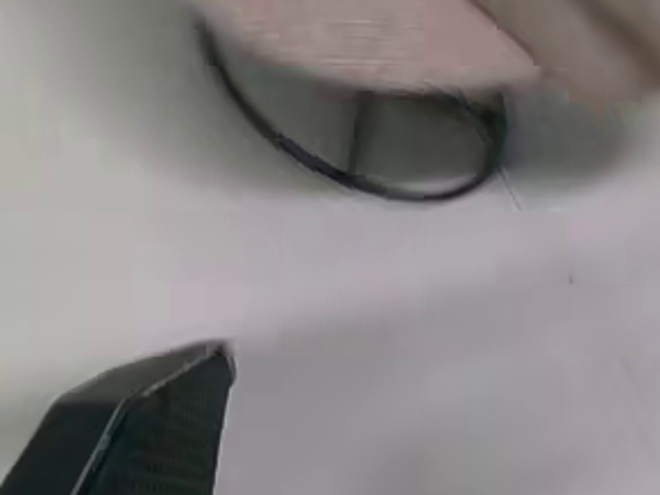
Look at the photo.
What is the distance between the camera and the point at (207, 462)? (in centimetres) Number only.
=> 9.6
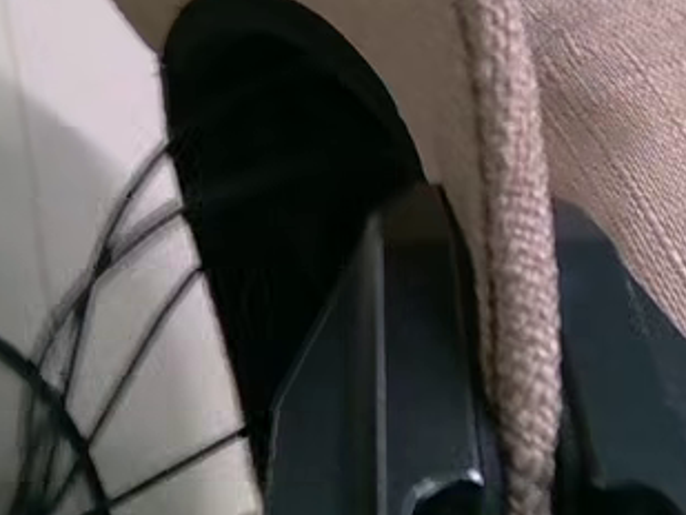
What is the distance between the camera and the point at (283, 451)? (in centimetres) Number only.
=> 6.4
